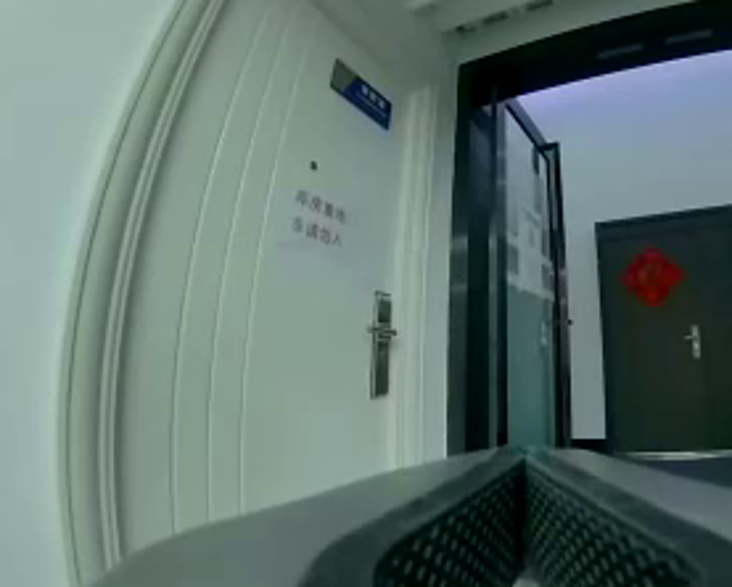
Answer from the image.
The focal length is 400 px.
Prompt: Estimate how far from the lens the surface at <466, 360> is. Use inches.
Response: It's about 58.0 inches away.

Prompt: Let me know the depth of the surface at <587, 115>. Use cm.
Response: It's 351.8 centimeters away.

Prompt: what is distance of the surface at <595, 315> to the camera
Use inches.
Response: I'd say 130.9 inches.

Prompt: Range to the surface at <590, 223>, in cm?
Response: 342.2 centimeters or so.

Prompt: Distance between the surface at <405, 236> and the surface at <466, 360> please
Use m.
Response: About 0.519 meters apart.

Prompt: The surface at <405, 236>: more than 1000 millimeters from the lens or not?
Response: yes

